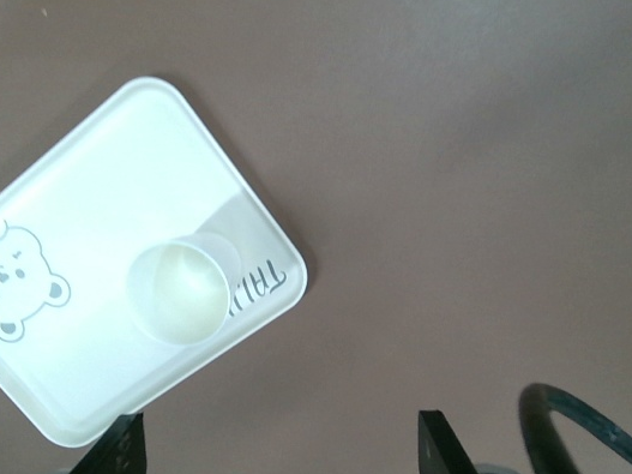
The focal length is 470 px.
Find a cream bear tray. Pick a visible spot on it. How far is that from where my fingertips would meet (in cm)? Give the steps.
Where the fingertips would meet: at (281, 419), depth ≈ 16.4 cm
Cream bear tray: at (25, 285), depth ≈ 41.8 cm
Ahead = object depth - fingertip depth = 41.8 - 16.4 = 25.4 cm
Right of the fingertips ≈ -24.9 cm
Down from the fingertips ≈ -2.8 cm
Total distance = √(ahead² + right² + down²) = √(25.4² + (-24.9)² + (-2.8)²) = 35.7 cm
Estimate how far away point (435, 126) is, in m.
0.359
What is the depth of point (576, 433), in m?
0.410
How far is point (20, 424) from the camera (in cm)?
45.7
